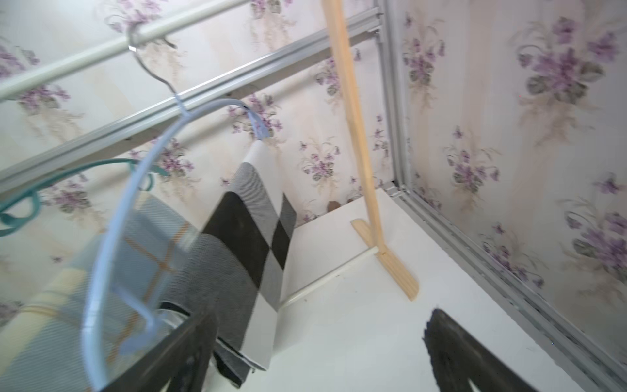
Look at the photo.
[request] Seen from the camera, which is farther off, the spot at pixel x=332, y=153 or the spot at pixel x=382, y=327?
[reply] the spot at pixel x=332, y=153
[request] Estimate the distance from the camera to the spot at pixel x=178, y=289.
[reply] about 22.1 centimetres
[request] Which one is farther, camera-wise: the spot at pixel x=234, y=209 or the spot at pixel x=311, y=267?
[reply] the spot at pixel x=311, y=267
[request] Which object has the greater depth, the spot at pixel x=402, y=28 or the spot at pixel x=483, y=310?
[reply] the spot at pixel x=402, y=28
